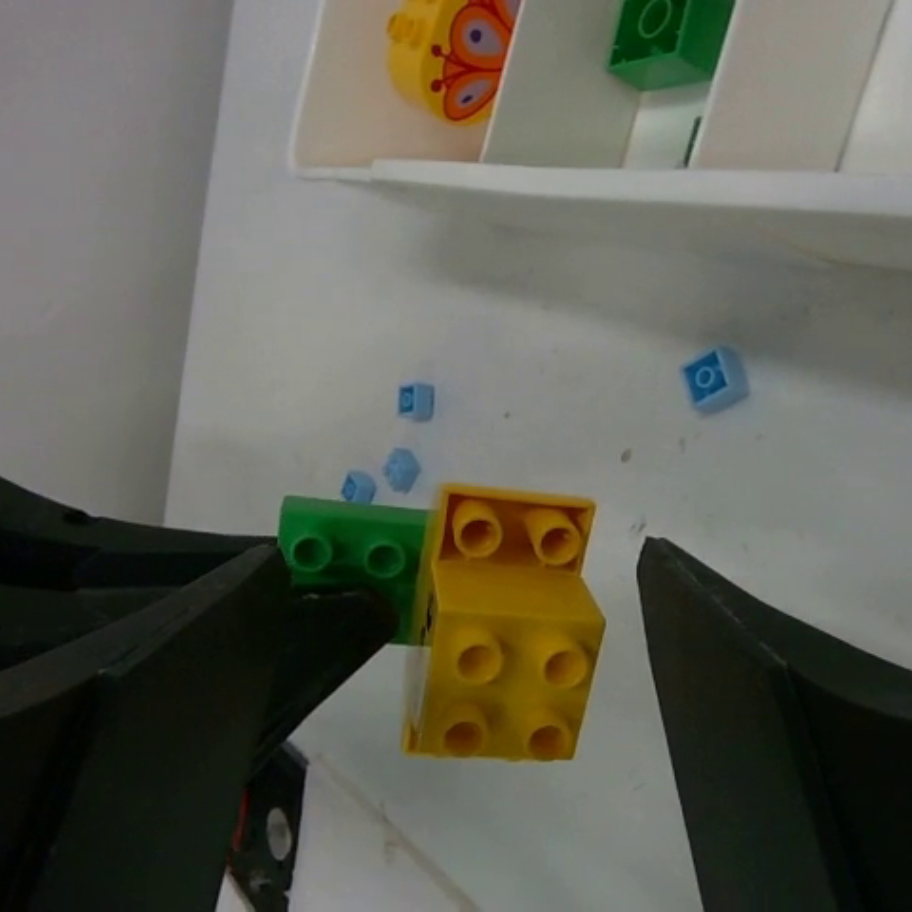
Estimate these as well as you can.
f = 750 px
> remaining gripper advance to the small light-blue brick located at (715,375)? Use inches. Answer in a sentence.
Measured along the approach axis, the fingertips are short of the small light-blue brick located at (715,375) by 3.6 inches.
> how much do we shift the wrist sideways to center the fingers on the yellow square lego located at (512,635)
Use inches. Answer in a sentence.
Measured left/right from the fingertips, the yellow square lego located at (512,635) sits 0.4 inches to the right.
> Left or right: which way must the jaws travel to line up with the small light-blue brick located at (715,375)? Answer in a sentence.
Measured against the claw, the small light-blue brick located at (715,375) lies right.
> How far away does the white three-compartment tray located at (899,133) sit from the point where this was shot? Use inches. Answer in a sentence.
From the viewpoint of this photo, the white three-compartment tray is 8.0 inches away.
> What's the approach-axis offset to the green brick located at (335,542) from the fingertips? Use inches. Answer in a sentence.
Depth-wise, along the approach, the green brick located at (335,542) lies in front of the fingers by 0.4 inches.
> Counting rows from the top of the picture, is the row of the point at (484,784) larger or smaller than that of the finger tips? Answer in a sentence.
The row number is larger for the point at (484,784).
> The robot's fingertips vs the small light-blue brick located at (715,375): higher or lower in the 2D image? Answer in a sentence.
The robot's fingertips are lower in the 2D image.
